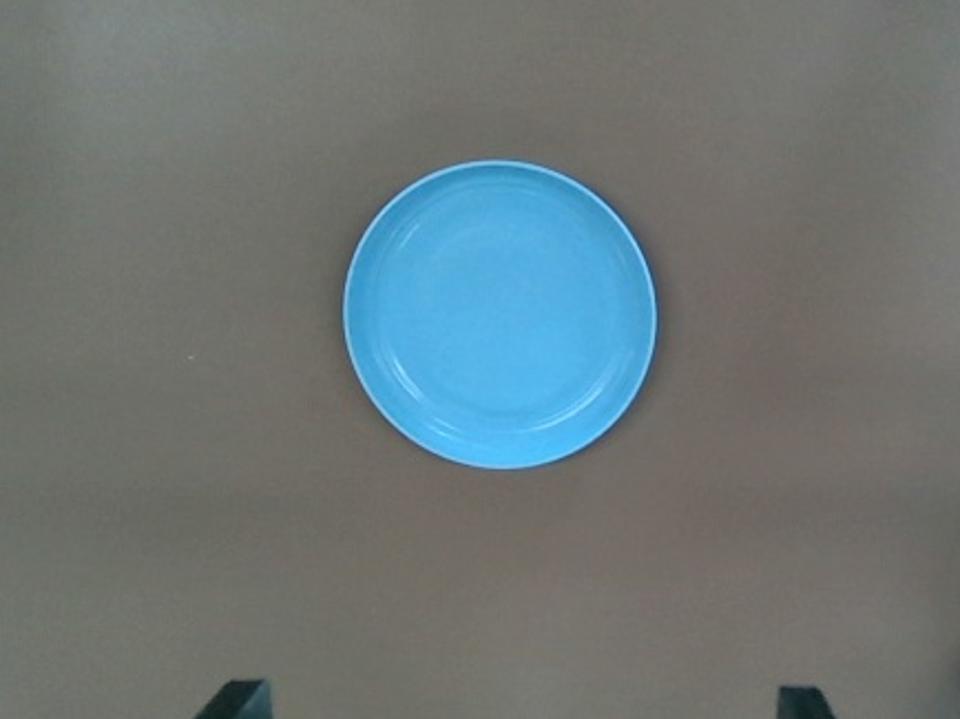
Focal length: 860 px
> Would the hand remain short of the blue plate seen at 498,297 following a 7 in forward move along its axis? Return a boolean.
True
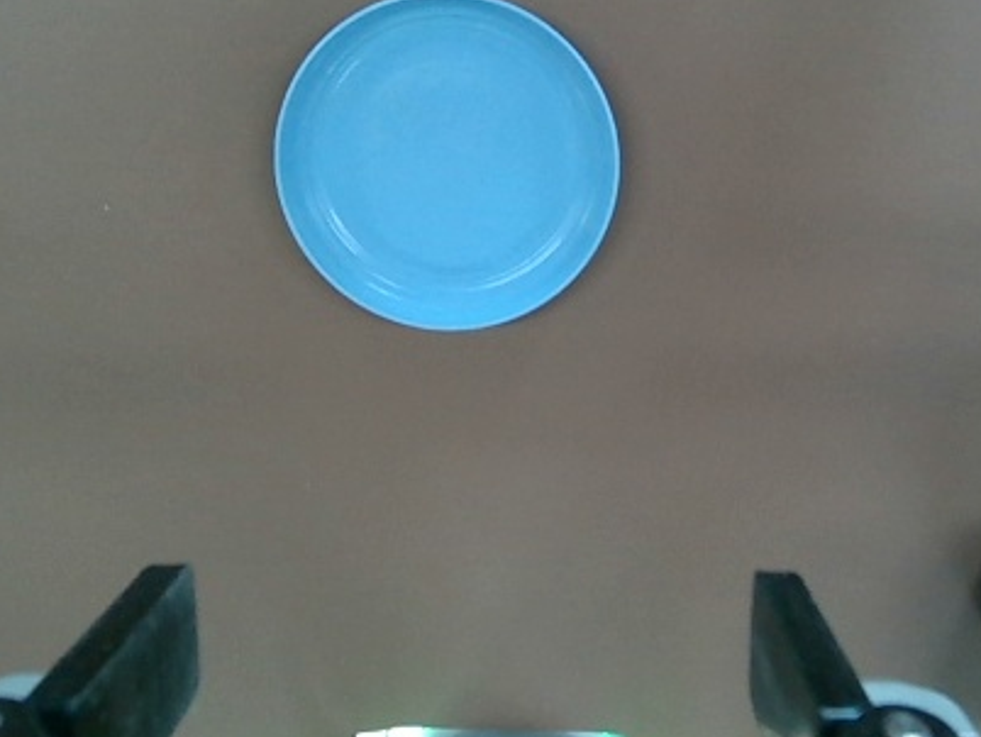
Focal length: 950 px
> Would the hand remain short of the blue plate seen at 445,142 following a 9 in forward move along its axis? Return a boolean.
True
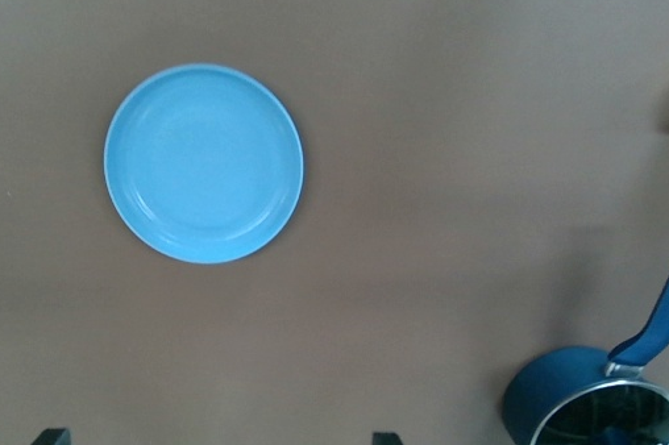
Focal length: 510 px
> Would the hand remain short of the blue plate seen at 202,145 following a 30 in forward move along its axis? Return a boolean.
False
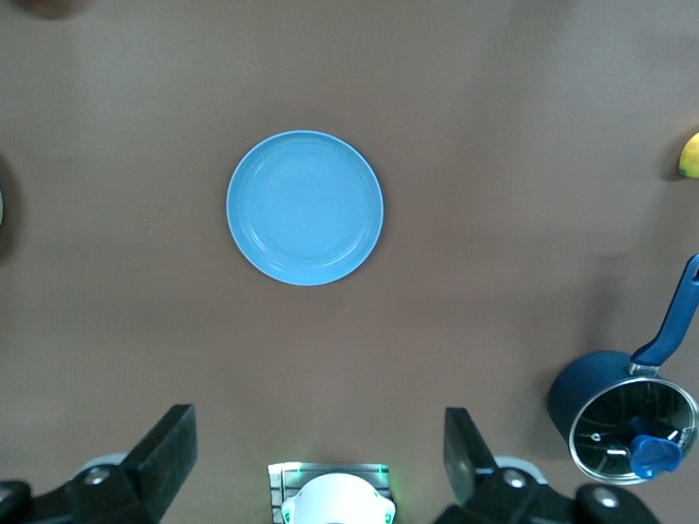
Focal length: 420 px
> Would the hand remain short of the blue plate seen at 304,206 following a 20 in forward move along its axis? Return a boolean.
False
